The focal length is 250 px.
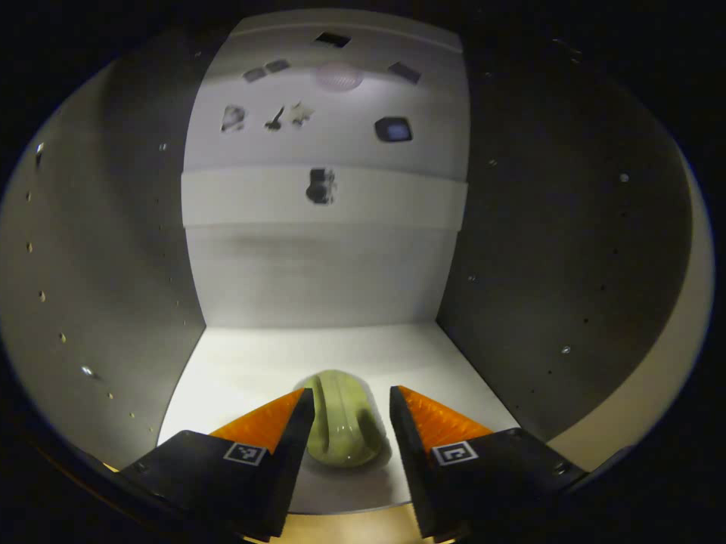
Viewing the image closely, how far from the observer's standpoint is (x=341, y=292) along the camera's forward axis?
1.075ft

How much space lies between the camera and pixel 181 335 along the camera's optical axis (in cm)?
21.8

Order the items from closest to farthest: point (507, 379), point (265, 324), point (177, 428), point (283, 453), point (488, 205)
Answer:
point (283, 453) → point (177, 428) → point (507, 379) → point (488, 205) → point (265, 324)

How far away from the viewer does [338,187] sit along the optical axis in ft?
0.86

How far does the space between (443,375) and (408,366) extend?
49 millimetres

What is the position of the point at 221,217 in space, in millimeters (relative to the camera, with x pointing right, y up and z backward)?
(-168, 75, -247)

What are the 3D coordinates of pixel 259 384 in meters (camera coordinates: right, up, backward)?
(-0.119, -0.150, -0.237)

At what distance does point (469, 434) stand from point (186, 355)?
0.996 ft

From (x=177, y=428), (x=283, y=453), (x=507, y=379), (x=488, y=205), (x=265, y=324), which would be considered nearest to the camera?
(x=283, y=453)

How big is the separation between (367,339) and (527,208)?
0.29 meters

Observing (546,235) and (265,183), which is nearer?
(546,235)

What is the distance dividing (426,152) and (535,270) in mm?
205

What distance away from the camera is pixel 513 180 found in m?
0.21

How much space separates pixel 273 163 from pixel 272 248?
0.385 ft

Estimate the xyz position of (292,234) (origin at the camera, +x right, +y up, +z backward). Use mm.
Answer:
(-84, 51, -277)

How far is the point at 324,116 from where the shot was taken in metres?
0.22

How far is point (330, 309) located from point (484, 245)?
0.23 meters

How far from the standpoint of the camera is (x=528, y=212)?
199mm

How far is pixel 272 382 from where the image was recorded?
9.57 inches

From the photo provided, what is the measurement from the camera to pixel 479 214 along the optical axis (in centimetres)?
27.9

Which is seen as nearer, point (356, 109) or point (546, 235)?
point (546, 235)

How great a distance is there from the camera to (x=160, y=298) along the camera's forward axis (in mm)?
182
